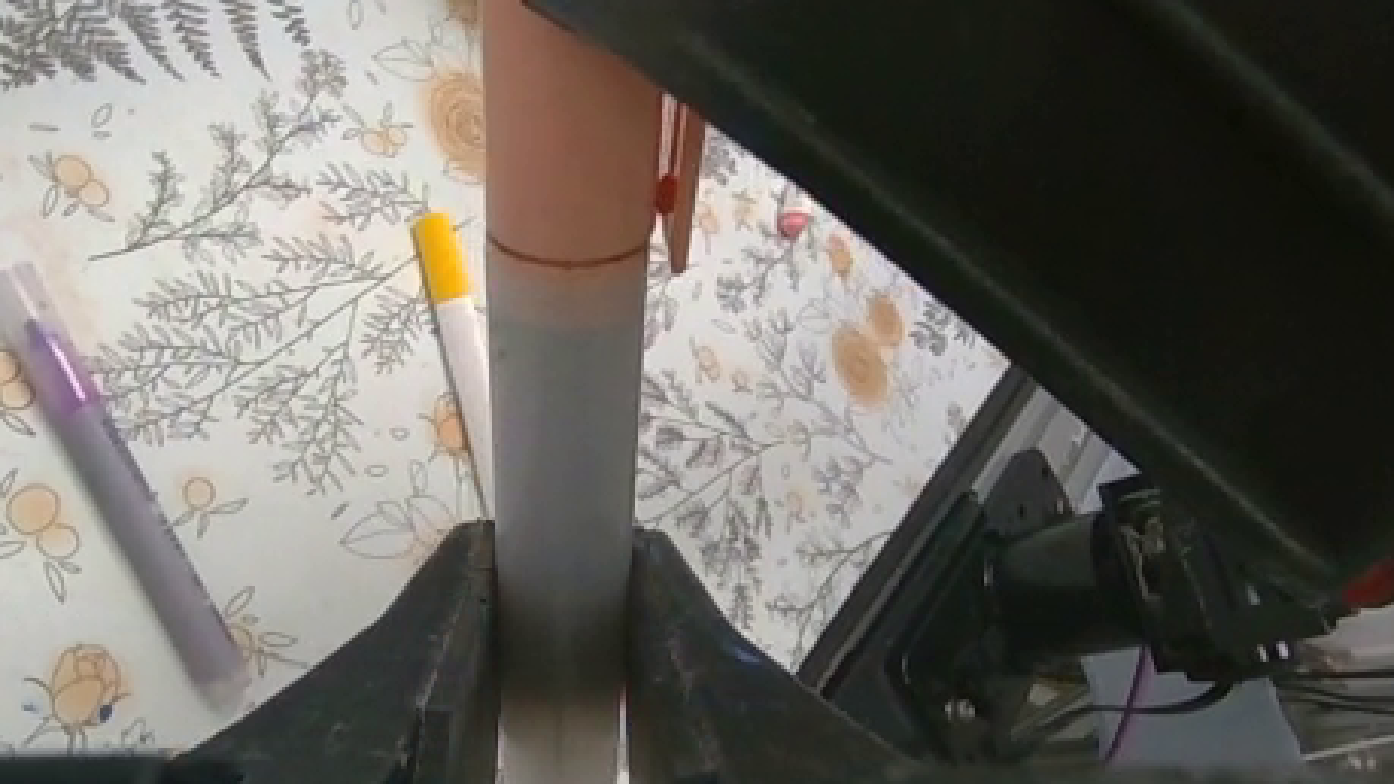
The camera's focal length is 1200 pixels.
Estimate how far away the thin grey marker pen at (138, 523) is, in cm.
29.9
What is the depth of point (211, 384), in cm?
32.9
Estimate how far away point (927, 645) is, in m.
0.507
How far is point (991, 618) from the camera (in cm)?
54.1
